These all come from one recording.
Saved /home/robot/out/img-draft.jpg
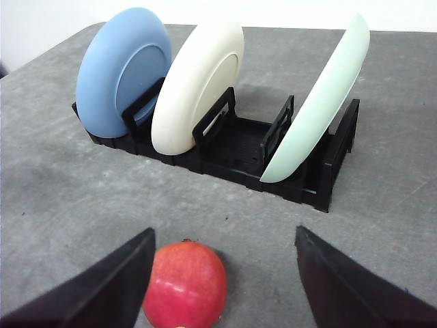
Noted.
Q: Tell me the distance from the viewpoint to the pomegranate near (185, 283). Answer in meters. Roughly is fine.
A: about 0.25 m
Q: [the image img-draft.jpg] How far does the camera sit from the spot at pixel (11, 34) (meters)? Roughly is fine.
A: about 1.12 m
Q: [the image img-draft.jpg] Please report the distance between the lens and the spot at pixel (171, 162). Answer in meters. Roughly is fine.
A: about 0.46 m
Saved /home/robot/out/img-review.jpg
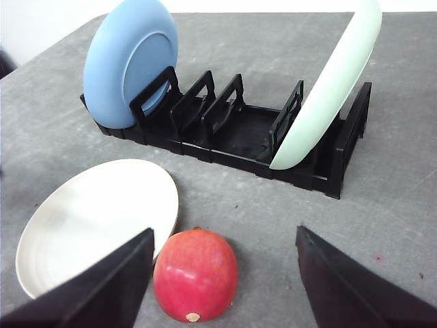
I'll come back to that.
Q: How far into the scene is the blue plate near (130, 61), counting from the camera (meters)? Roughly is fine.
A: about 0.40 m
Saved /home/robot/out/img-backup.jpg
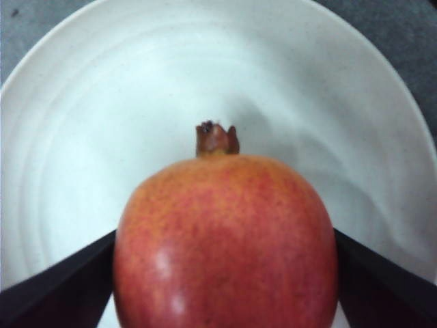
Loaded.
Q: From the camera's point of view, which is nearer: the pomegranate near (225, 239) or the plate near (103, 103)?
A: the pomegranate
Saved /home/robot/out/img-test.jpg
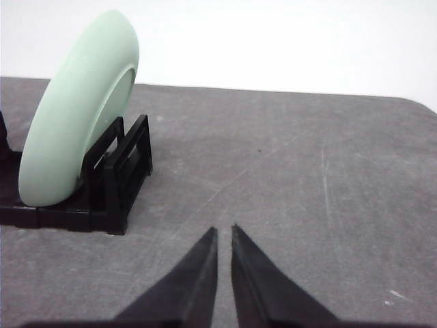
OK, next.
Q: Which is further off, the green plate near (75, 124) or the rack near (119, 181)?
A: the rack
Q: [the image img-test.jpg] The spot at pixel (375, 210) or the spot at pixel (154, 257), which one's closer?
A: the spot at pixel (154, 257)
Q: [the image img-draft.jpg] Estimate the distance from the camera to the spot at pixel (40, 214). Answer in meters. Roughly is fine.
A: about 0.44 m
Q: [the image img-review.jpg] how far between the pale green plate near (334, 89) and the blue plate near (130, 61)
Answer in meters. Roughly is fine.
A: about 0.27 m
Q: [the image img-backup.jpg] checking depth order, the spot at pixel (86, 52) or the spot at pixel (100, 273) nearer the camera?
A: the spot at pixel (100, 273)
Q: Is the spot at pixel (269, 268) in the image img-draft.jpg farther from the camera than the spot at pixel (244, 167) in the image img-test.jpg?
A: no
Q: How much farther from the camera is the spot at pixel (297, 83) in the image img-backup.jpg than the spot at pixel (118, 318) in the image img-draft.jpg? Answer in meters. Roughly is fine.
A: 0.05 m
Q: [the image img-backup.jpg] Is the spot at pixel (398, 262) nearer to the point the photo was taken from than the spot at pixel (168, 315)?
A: no
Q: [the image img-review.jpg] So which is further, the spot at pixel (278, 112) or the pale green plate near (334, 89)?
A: the spot at pixel (278, 112)
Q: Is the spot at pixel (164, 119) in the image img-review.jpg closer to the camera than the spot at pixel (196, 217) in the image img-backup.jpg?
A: no
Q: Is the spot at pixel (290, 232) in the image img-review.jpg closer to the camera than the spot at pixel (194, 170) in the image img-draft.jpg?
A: yes
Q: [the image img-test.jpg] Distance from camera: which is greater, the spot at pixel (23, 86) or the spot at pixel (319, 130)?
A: the spot at pixel (23, 86)
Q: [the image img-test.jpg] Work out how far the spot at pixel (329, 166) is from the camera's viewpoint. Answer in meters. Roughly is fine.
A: about 0.43 m
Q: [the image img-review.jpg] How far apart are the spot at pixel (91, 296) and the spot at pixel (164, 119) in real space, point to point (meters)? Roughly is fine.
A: about 0.45 m
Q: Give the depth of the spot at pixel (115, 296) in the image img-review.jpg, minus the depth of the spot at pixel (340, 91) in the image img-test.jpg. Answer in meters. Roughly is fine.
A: -0.62 m
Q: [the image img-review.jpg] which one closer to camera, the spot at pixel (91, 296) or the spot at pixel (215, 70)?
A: the spot at pixel (91, 296)
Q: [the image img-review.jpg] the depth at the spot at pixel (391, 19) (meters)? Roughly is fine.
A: about 0.59 m
